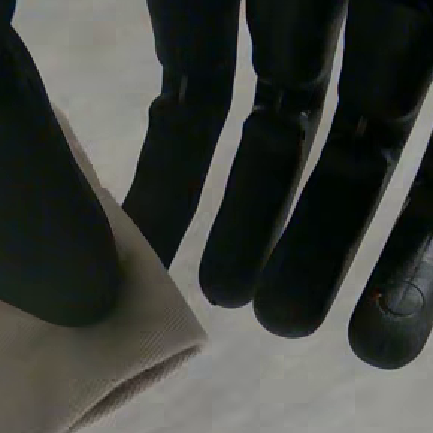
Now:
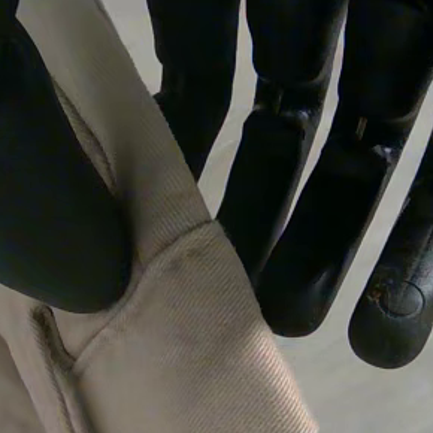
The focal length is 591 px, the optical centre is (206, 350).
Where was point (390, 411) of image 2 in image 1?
out of view
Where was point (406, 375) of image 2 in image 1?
out of view
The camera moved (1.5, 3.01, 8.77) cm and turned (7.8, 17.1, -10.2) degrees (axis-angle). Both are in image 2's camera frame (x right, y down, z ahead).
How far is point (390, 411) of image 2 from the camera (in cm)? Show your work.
In image 1: out of view, so can't triangulate
Depth by eye ~ 53.9 cm
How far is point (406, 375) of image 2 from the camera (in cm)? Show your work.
In image 1: out of view, so can't triangulate
Depth by eye ~ 54.6 cm
